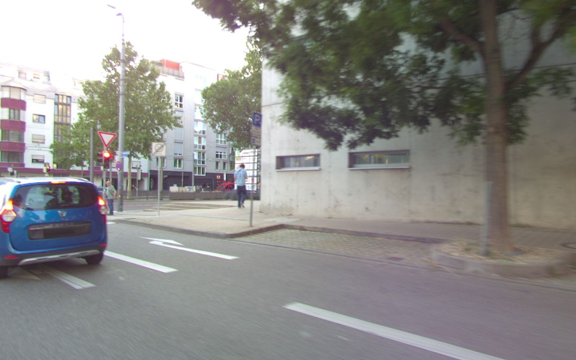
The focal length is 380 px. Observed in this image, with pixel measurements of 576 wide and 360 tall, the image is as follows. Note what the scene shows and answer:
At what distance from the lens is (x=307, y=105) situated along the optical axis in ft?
32.4

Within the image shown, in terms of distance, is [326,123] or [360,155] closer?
[326,123]

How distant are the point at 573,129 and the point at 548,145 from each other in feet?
2.14

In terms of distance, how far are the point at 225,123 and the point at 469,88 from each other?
150 ft

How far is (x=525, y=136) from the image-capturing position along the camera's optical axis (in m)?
6.86

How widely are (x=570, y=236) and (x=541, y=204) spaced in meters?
1.34

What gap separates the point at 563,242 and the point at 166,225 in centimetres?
1160

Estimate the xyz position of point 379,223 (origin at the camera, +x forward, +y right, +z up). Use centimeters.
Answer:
(1172, 284, -129)

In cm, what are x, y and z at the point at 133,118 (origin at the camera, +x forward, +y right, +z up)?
(3542, -1392, 543)

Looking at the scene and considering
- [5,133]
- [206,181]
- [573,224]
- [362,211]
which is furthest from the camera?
[206,181]

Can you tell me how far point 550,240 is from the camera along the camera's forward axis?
318 inches

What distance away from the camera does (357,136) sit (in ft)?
41.0

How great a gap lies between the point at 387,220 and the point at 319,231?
2.31 metres

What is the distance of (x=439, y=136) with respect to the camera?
11049mm

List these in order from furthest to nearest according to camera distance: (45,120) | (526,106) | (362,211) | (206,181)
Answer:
1. (206,181)
2. (45,120)
3. (362,211)
4. (526,106)

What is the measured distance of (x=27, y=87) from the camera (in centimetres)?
5420

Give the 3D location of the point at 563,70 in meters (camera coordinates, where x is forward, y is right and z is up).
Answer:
(5.92, 4.36, 1.69)

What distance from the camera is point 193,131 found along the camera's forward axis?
238 ft

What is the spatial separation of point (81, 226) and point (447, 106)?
7598 mm

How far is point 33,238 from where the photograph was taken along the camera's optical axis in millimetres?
6200

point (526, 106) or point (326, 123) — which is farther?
point (326, 123)

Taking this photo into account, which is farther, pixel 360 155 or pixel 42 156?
pixel 42 156

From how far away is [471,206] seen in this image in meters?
10.5
